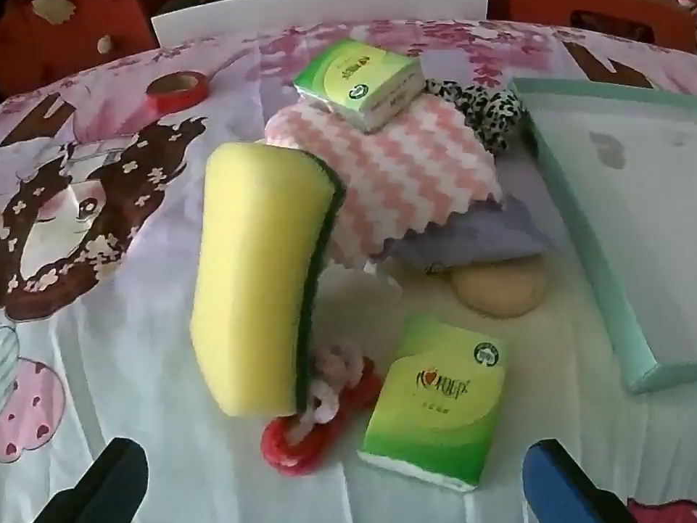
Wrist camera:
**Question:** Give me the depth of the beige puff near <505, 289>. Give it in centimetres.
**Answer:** That's 19.7 centimetres.

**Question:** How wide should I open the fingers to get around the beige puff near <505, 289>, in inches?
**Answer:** That'd be about 1.0 inches.

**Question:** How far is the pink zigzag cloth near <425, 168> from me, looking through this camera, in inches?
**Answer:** About 7.7 inches from the camera.

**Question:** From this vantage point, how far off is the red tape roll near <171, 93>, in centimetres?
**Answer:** Somewhere near 33.1 centimetres.

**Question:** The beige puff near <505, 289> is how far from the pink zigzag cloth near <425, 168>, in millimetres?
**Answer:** Roughly 68 millimetres.

